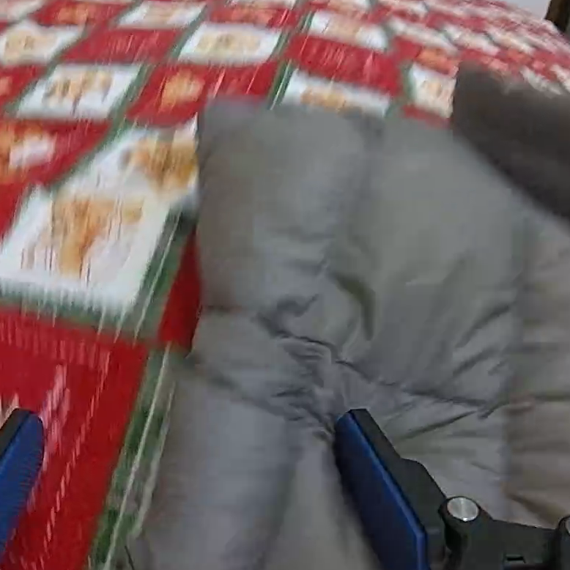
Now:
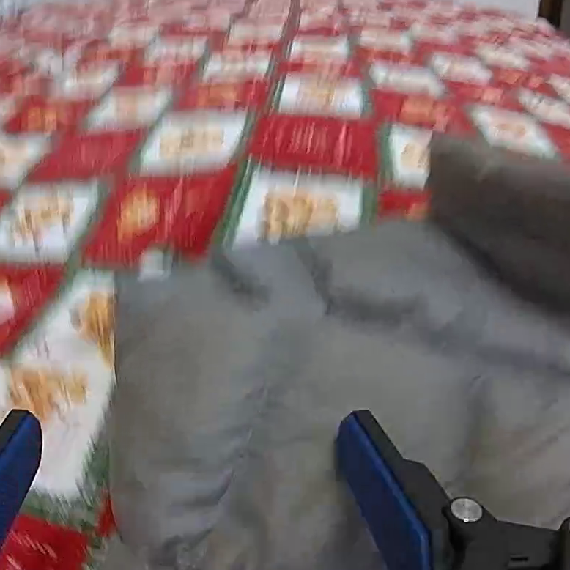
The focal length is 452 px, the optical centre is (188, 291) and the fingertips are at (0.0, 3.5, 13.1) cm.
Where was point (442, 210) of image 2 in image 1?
[467, 121]
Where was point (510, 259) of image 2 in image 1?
[525, 169]
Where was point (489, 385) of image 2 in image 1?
[527, 219]
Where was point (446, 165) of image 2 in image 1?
[473, 83]
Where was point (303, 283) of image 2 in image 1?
[361, 138]
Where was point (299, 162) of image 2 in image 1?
[332, 73]
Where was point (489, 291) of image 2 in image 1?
[510, 185]
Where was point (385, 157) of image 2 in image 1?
[407, 84]
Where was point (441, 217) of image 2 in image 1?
[465, 127]
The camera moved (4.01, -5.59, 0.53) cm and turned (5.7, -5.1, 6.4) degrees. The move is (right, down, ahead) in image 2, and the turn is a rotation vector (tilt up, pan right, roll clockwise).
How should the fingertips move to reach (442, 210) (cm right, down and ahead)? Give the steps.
Same point in image 1: (467, 121)
Lens distortion: too large to triangulate
Estimated depth ≈ 20.5 cm
Right of the camera ≈ 13.2 cm
Down from the camera ≈ -4.2 cm
From the fingertips = (right, down, depth) - fingertips = (13.2, -4.2, 20.5) - (0.0, 3.5, 13.1) = (13.2, -7.7, 7.4) cm
Would closing now pinch that exact spot? no
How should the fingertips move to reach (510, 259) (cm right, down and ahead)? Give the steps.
Same point in image 1: (525, 169)
Lens distortion: too large to triangulate
Estimated depth ≈ 17.1 cm
Right of the camera ≈ 14.9 cm
Down from the camera ≈ -1.5 cm
From the fingertips = (right, down, depth) - fingertips = (14.9, -1.5, 17.1) - (0.0, 3.5, 13.1) = (14.9, -5.0, 4.0) cm
Would closing now pinch that exact spot? no
